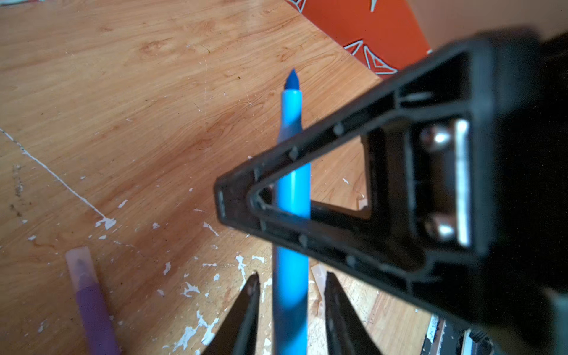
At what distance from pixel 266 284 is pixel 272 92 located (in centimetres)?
28.4

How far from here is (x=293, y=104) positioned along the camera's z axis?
0.088 m

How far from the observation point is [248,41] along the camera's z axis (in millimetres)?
403

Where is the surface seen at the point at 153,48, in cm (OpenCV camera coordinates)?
(-22.5, -18.9, 32.9)

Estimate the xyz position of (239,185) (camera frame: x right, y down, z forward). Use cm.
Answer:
(-1.9, 0.5, 7.7)

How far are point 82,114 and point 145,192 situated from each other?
13.1 cm

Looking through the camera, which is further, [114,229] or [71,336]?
[114,229]

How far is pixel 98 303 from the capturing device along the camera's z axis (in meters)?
0.173

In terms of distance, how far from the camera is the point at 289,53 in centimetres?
42.1

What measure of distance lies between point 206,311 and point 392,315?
0.213 meters

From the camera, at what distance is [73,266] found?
7.02 inches

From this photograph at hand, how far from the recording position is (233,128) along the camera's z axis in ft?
0.986

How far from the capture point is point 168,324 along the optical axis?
186 mm

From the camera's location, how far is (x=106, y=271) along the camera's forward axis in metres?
0.191

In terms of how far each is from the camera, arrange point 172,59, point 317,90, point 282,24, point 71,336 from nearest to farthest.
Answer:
1. point 71,336
2. point 172,59
3. point 317,90
4. point 282,24

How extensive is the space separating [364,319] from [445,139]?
0.252m

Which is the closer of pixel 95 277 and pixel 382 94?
pixel 382 94
